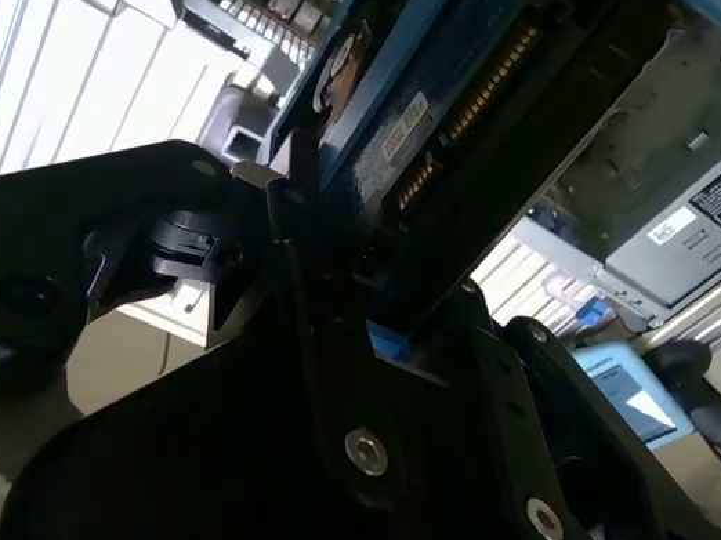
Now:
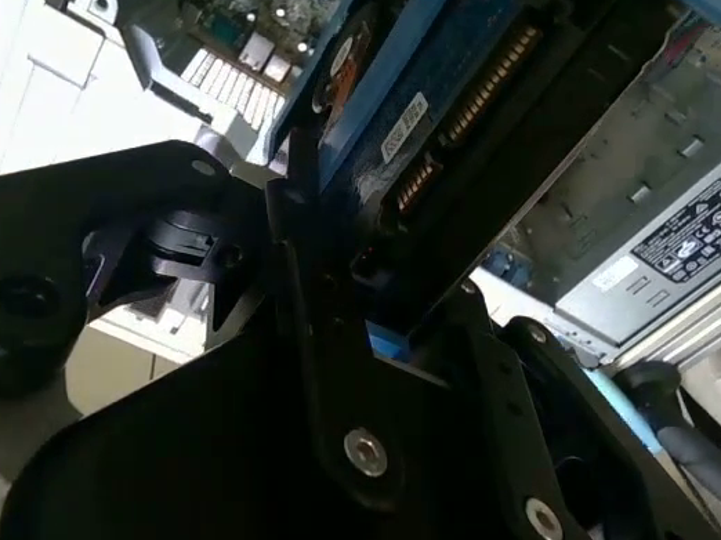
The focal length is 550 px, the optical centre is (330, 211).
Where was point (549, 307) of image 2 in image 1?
[598, 263]
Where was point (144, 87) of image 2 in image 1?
[177, 16]
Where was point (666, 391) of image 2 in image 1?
[696, 372]
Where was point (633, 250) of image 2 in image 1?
[691, 200]
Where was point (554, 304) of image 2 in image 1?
[604, 260]
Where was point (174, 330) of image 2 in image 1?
[189, 308]
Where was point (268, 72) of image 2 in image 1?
[298, 21]
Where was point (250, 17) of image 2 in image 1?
out of view
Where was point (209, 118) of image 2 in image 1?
[244, 53]
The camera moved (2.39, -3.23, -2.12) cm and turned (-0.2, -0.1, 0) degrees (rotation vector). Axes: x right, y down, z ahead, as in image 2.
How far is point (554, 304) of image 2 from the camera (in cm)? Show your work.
Same point in image 1: (604, 260)
Lens distortion: small
Without the rotation = (604, 260) rotated by (0.2, 0.1, 0) degrees = (605, 258)
Shift in x = 605 - 554 = 51 px
Pixels from centre = 605 - 330 = 275 px
Depth = (focal length · move right - pixels from centre · move ahead) / shift = (550 · 2.39 - 275 · (-2.12)) / 51 = (1314.5 - (-583)) / 51 = 1897.5 / 51 = 37.2 cm
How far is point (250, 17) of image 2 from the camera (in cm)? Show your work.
Same point in image 1: out of view, so can't triangulate
Depth by eye ≈ 39.4 cm
